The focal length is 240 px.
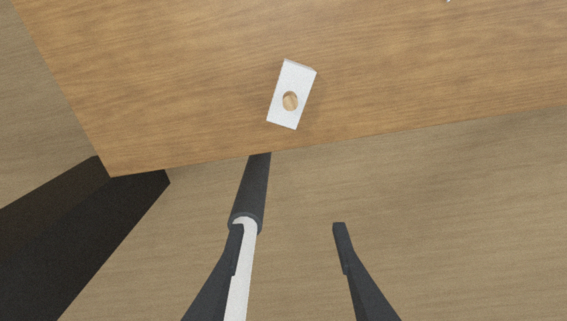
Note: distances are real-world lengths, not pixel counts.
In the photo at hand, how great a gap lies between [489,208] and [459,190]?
27.2 centimetres

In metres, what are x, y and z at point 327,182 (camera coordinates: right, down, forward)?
(0.275, 0.139, 1.480)

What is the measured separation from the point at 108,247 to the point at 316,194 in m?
1.079

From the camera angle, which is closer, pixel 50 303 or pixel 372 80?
pixel 372 80

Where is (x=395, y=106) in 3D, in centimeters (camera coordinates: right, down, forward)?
(23.3, -11.2, 49.7)

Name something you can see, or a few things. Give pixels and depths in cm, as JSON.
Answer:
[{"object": "box", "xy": [295, 83], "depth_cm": 39.6}, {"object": "cylinder", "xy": [289, 101], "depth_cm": 36.7}]

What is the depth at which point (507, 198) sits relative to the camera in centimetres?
152.4

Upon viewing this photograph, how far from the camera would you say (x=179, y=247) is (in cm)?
172.1

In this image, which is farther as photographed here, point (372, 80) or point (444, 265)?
point (444, 265)

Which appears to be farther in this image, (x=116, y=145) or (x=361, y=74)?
(x=116, y=145)

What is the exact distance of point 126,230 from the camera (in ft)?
3.517

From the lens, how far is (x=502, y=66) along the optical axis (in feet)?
1.516

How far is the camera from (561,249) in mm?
1708

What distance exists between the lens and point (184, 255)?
69.12 inches

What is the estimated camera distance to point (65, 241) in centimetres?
80.5

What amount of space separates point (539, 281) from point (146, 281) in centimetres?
306.8

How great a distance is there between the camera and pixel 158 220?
1.616 metres

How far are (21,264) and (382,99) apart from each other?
1.051 m
